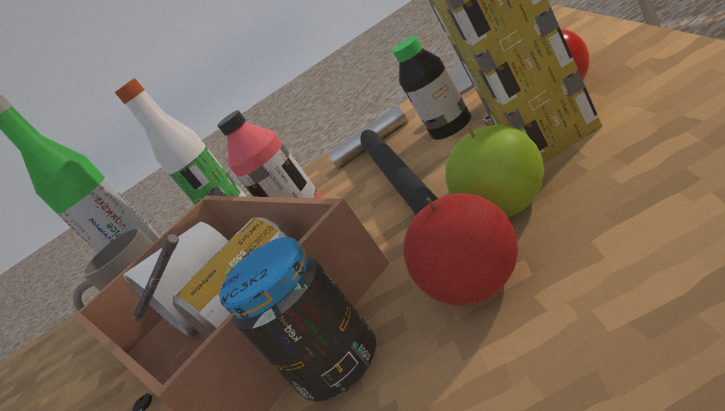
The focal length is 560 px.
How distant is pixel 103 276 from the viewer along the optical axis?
2.213ft

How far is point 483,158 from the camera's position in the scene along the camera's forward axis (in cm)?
41.4

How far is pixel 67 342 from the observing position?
79.2cm

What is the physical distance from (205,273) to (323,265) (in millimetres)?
117

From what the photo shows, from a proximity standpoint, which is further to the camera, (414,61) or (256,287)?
(414,61)

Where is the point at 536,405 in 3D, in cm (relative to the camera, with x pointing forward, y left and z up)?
(30.4, -9.4, -10.7)

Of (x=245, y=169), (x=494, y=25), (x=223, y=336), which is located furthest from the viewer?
(x=245, y=169)

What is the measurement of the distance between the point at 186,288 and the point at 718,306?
15.53 inches

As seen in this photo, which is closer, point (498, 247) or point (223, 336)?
point (498, 247)

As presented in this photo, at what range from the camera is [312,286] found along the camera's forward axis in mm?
367

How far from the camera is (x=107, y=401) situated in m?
0.586

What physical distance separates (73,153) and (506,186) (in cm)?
57.7

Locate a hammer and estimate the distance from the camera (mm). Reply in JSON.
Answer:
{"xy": [385, 157], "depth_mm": 616}

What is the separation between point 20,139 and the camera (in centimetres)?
70.0

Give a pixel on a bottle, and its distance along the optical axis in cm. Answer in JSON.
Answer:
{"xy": [72, 185], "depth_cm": 71.4}

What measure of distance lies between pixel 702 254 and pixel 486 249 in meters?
0.120

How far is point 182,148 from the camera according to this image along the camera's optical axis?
0.701m

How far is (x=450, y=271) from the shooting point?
0.355 metres

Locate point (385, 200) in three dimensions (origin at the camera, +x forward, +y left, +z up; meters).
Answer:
(0.595, -0.024, 0.005)
